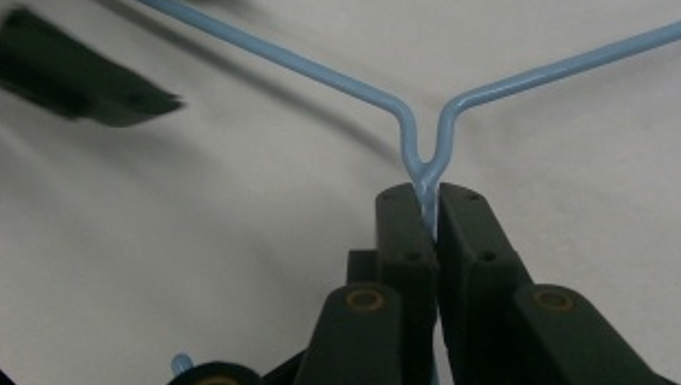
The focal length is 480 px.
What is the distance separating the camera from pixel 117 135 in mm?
163

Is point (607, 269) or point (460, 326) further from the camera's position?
point (607, 269)

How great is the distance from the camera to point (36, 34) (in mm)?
116

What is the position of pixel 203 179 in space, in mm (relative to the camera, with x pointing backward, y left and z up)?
(-157, 43, 4)

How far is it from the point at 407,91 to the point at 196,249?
8.3cm

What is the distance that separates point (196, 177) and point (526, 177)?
10.3cm

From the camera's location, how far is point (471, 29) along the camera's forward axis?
0.147 metres

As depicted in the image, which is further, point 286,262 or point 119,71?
point 286,262

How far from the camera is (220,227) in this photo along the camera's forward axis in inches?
6.08

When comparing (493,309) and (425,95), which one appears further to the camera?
(425,95)

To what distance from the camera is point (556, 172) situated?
0.139 metres

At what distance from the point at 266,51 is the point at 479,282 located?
11.3 centimetres

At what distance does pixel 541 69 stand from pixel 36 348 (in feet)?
0.599

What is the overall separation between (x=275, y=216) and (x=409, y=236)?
0.077 m

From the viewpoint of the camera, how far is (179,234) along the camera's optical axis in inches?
6.16

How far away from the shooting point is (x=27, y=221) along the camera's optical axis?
165 millimetres

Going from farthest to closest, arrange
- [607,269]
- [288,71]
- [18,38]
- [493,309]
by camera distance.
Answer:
[288,71] > [607,269] > [18,38] > [493,309]

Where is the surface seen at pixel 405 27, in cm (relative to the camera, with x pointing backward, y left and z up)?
(-15.1, -2.1, 5.2)

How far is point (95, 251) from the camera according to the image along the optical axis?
0.160 metres

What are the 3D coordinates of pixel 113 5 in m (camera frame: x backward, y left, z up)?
(-0.167, 0.075, 0.062)

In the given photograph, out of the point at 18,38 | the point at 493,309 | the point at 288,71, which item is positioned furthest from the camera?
the point at 288,71

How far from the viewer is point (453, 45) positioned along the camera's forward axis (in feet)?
0.484

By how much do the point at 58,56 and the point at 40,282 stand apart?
3.23 inches
